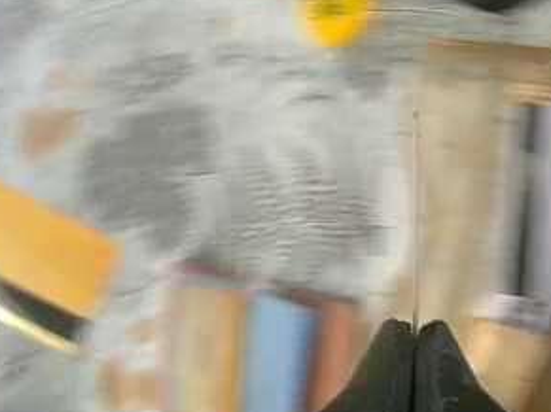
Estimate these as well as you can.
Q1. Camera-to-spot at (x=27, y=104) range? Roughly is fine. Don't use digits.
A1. seventy centimetres

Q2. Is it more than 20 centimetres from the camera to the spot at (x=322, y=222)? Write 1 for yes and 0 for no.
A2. 1

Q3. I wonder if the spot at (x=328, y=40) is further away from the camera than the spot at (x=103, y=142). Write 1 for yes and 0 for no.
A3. 0

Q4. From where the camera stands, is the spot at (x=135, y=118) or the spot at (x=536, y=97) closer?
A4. the spot at (x=536, y=97)

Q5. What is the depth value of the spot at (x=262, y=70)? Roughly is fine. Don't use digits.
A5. forty-nine centimetres

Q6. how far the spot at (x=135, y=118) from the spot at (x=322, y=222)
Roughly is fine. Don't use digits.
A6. nineteen centimetres

